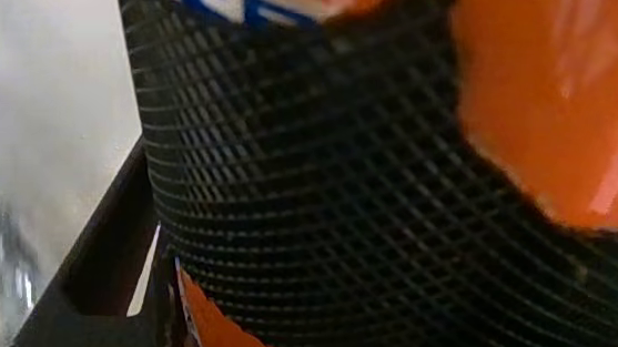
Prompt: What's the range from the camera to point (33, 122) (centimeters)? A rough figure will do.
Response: 45 cm

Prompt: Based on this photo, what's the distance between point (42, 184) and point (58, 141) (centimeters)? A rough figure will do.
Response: 3 cm

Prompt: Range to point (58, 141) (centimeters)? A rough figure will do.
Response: 46 cm

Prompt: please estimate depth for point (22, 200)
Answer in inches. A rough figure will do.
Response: 18 in

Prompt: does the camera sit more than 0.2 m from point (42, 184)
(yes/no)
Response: Yes

